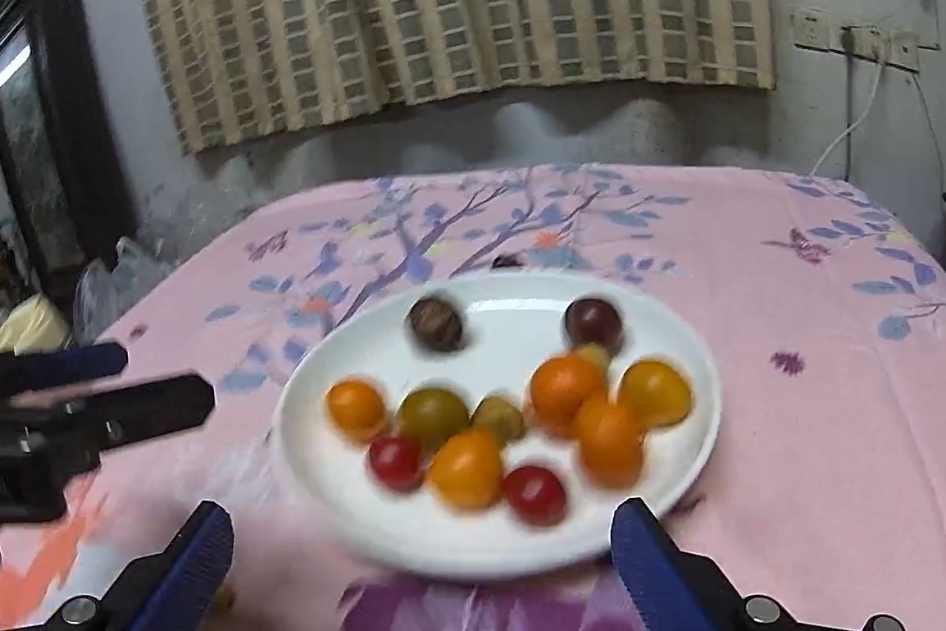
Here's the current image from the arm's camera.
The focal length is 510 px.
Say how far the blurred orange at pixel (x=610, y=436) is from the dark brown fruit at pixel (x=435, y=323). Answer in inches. 6.7 inches
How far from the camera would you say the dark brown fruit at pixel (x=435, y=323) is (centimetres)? 35.0 centimetres
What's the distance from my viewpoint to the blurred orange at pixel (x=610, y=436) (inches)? 8.3 inches
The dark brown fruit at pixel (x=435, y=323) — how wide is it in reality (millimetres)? 39 millimetres
